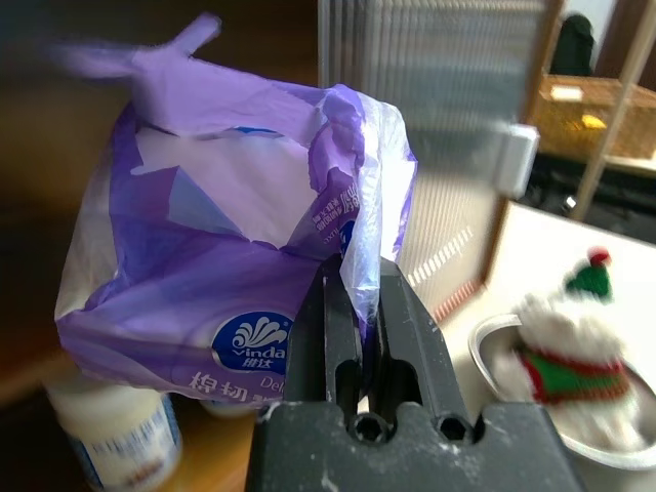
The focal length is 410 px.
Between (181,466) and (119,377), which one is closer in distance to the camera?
(119,377)

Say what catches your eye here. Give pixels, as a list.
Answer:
- basket (579, 97)

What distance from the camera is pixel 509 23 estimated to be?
290 mm

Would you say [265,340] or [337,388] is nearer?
[337,388]

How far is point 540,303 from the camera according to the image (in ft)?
1.067

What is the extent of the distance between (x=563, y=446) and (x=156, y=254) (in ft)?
0.384

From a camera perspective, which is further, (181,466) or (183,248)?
(181,466)

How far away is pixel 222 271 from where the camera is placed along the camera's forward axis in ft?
0.395

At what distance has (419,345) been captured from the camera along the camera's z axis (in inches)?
2.87

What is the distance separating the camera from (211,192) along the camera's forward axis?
13.5 cm

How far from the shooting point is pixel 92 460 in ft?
0.778

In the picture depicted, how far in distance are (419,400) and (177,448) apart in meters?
0.278

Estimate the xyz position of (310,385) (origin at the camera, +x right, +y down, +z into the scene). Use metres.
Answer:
(-0.003, 0.023, 0.067)

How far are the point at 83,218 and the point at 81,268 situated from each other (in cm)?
2.1

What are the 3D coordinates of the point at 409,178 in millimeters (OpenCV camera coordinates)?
(24, -21, 124)

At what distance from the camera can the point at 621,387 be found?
12.01 inches

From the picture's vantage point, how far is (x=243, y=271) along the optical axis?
12.0 cm
